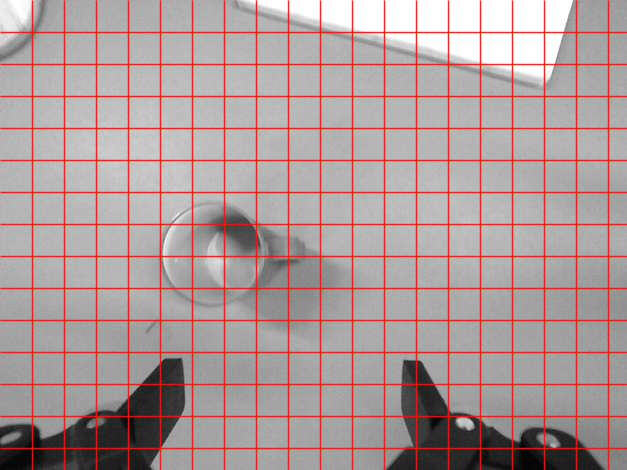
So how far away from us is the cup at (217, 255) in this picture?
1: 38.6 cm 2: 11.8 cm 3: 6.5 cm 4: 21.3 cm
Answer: 1: 38.6 cm
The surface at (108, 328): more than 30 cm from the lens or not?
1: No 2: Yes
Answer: 2: Yes
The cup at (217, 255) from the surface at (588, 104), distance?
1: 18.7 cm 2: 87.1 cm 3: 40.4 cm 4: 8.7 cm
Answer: 3: 40.4 cm
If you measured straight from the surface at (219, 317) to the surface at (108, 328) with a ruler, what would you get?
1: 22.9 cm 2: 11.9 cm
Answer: 2: 11.9 cm
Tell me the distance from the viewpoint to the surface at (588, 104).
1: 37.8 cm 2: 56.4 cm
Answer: 1: 37.8 cm
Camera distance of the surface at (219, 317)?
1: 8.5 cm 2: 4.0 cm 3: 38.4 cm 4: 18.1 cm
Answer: 3: 38.4 cm
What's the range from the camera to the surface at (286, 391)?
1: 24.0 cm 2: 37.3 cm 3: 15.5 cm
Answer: 2: 37.3 cm
